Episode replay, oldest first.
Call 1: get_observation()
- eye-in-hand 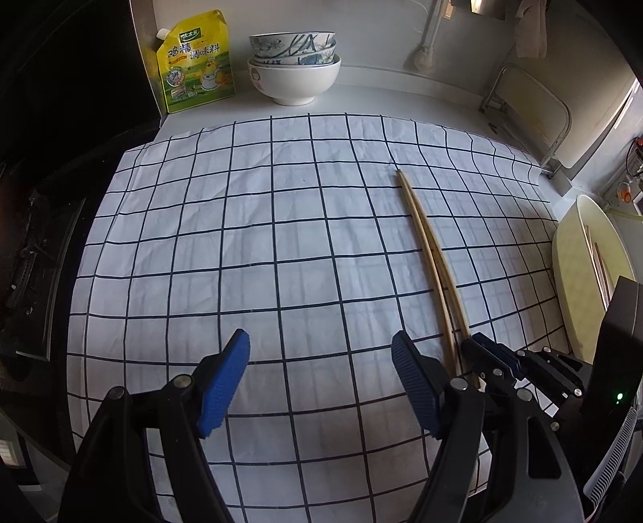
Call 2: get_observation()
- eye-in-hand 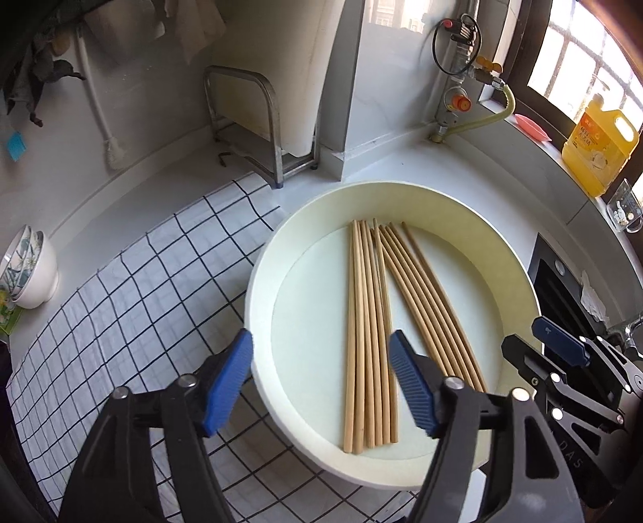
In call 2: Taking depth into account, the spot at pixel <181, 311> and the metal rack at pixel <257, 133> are 255 millimetres apart.
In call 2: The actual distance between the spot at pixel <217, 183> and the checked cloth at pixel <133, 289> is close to 208 millimetres.
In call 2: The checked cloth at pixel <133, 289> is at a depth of 249 millimetres.
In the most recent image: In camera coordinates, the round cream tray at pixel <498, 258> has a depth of 237 millimetres.
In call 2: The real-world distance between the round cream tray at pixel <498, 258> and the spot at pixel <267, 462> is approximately 332 millimetres.
